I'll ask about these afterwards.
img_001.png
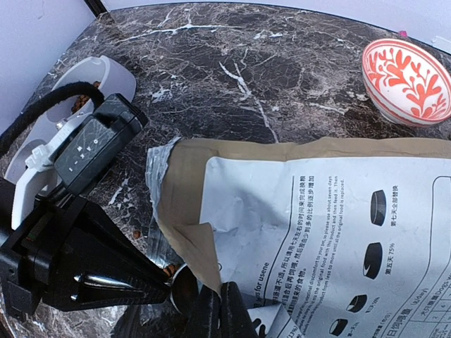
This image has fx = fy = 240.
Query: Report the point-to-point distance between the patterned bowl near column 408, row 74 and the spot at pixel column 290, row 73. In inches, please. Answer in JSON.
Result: {"value_in": 6.0}
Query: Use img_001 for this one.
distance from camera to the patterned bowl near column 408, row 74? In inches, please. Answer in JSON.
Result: {"value_in": 8.3}
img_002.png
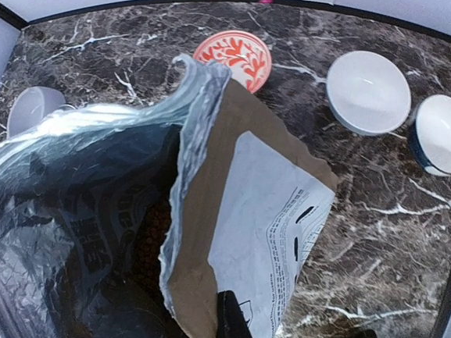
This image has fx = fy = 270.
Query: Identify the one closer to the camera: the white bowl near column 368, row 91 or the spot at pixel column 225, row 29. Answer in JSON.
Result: {"value": "white bowl near column 368, row 91"}
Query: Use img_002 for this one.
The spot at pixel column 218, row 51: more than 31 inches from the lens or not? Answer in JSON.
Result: {"value": false}
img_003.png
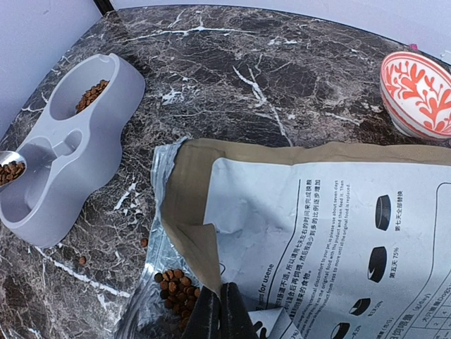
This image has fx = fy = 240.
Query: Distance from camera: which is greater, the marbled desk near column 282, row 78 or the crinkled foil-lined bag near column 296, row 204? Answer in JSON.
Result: {"value": "marbled desk"}
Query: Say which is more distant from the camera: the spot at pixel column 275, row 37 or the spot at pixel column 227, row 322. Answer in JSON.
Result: {"value": "spot at pixel column 275, row 37"}
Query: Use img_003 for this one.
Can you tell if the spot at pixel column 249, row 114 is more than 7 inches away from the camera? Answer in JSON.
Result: {"value": true}
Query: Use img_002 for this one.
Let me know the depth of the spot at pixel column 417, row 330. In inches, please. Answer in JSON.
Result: {"value_in": 11.8}
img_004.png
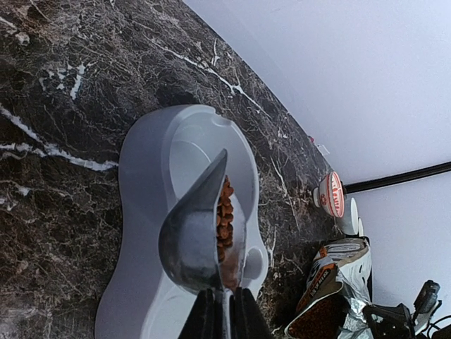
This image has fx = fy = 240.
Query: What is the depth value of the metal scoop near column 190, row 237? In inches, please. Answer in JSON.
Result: {"value_in": 3.9}
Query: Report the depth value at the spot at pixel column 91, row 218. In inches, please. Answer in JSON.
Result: {"value_in": 6.9}
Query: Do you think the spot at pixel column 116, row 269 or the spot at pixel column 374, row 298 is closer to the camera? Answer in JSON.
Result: {"value": "spot at pixel column 116, row 269"}
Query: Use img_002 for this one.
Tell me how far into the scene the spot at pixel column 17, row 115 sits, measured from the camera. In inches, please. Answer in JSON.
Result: {"value_in": 18.2}
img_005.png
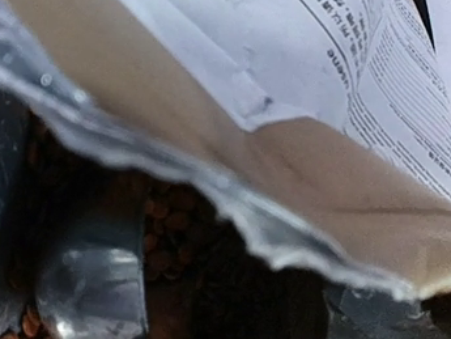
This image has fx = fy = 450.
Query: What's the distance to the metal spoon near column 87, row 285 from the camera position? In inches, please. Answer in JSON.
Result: {"value_in": 3.9}
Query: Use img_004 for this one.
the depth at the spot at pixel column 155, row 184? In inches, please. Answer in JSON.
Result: {"value_in": 7.1}
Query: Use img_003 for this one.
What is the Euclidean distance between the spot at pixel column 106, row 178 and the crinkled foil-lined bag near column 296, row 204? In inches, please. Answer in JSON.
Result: {"value_in": 8.9}
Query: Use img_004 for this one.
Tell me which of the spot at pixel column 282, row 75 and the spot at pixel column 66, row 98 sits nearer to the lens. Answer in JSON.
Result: {"value": "spot at pixel column 66, row 98"}
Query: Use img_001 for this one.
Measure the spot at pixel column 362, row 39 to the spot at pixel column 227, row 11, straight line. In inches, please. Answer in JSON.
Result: {"value_in": 9.3}
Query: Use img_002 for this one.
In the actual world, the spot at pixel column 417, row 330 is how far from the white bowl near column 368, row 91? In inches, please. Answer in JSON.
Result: {"value_in": 15.1}
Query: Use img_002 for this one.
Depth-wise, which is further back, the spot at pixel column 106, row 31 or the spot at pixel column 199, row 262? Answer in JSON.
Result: {"value": "spot at pixel column 106, row 31"}
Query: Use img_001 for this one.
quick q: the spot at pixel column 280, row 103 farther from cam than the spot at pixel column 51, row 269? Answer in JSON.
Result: {"value": true}
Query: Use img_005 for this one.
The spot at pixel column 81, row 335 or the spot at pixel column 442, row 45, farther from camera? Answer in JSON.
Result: {"value": "spot at pixel column 442, row 45"}
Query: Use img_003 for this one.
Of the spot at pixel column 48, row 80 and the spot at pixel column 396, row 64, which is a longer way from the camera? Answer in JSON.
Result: {"value": "spot at pixel column 48, row 80"}
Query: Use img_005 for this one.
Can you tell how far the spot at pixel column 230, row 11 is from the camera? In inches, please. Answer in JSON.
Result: {"value_in": 3.4}
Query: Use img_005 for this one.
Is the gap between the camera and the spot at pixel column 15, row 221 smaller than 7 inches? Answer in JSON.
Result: {"value": true}
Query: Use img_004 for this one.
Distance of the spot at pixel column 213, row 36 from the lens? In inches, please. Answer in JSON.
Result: {"value_in": 14.7}
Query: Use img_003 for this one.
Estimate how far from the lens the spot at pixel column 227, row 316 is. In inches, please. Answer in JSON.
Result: {"value_in": 2.7}
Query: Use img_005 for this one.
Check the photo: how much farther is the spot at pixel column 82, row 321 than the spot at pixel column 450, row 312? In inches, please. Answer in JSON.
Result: {"value_in": 1.2}
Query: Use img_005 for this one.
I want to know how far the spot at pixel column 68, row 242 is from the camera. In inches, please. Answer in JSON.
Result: {"value_in": 4.1}
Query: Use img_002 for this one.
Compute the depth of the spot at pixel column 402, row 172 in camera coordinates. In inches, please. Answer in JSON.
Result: {"value_in": 13.4}
